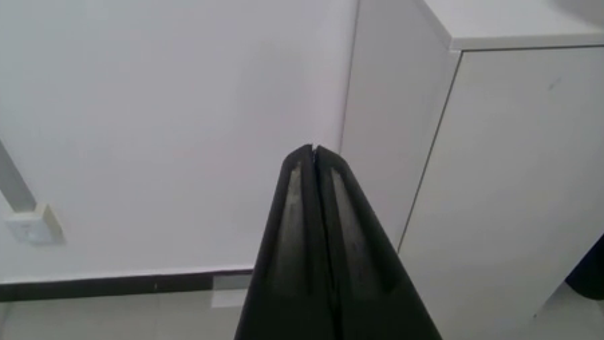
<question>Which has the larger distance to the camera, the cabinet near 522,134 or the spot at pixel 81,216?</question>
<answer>The spot at pixel 81,216.</answer>
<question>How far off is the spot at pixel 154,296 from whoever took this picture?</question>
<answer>About 942 millimetres.</answer>
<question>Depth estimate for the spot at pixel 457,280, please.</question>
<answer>About 531 millimetres.</answer>
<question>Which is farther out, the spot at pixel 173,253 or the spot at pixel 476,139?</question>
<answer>The spot at pixel 173,253.</answer>
